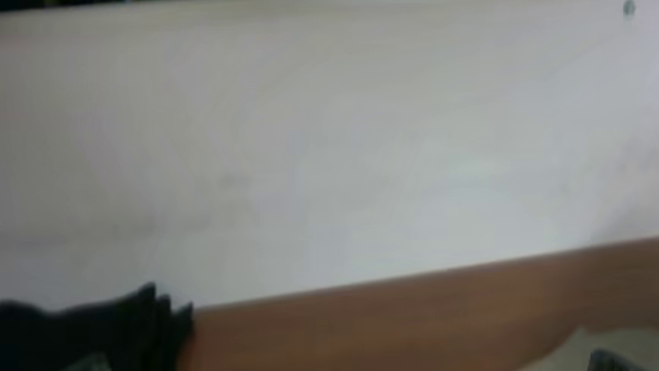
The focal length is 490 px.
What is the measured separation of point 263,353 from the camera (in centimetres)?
54.3

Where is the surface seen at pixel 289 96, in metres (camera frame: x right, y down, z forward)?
(-0.047, -0.107, 0.595)

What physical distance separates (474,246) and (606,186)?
0.209 m

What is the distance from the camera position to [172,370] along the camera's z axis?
52.0cm

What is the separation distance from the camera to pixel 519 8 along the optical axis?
0.595m

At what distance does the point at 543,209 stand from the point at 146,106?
54.0cm

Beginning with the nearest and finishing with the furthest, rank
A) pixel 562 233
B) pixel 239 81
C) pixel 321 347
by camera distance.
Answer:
pixel 321 347
pixel 239 81
pixel 562 233

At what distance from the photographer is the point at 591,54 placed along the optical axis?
24.39 inches

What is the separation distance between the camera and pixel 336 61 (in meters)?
0.590

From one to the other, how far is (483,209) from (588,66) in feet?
0.758

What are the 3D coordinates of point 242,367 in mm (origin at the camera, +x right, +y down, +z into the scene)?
(-95, 199, 524)

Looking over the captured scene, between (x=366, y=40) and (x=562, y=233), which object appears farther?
(x=562, y=233)

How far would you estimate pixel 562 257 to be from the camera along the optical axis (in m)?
0.680

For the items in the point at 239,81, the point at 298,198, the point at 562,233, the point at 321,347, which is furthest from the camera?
the point at 562,233

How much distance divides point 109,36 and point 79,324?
0.337 metres

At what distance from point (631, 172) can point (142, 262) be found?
2.249ft

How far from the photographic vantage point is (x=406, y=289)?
64.2 centimetres

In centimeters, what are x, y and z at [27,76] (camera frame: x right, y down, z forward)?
(-33.6, -12.1, 56.1)

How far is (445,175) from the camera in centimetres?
64.3

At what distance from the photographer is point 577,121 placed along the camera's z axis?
64.2 centimetres

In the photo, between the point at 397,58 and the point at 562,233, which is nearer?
the point at 397,58

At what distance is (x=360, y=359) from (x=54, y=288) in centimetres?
40.5

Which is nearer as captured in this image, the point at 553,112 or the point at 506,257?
the point at 553,112
